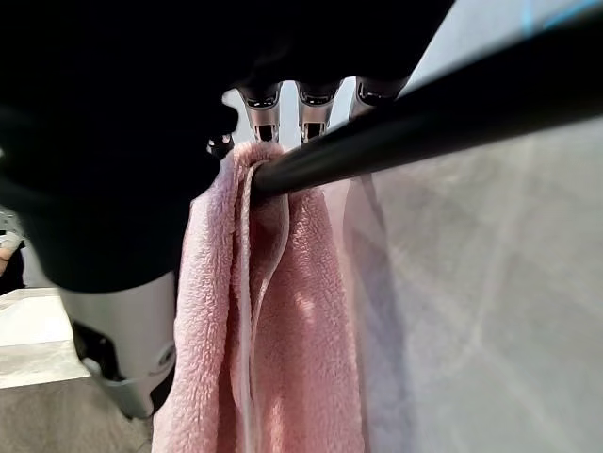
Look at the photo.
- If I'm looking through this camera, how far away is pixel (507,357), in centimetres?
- 16.0 cm.
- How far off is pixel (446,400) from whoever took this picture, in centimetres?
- 18.7 cm.
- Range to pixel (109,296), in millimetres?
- 62 mm.
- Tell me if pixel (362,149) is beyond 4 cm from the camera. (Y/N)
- Y.
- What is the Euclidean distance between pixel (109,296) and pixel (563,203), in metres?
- 0.192 m.
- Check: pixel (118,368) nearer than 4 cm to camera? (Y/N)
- N.
